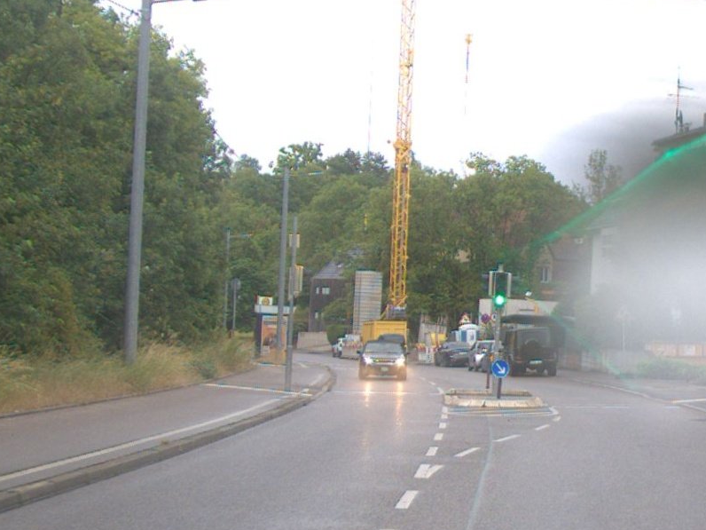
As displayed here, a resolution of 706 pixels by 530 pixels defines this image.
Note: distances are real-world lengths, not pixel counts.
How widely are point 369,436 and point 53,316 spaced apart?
427 inches

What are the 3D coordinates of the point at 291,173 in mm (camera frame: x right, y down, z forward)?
(-2900, -4165, 70279)

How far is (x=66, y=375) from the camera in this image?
2674 cm

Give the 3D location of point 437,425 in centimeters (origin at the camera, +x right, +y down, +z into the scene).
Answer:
(147, 269, 2511)

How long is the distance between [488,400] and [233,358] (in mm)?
15666

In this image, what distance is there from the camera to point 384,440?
2165cm

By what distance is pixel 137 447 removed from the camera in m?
18.2

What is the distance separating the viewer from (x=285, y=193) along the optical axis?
70126 millimetres

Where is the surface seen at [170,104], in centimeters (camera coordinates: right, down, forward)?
(-635, -539, 5253)

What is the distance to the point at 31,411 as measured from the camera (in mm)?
23263

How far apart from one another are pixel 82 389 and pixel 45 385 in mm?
918

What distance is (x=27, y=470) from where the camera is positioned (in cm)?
1516

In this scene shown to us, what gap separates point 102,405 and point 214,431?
4.77m

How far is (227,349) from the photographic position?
156 ft

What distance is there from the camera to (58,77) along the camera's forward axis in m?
39.7

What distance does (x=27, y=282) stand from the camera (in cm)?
2982
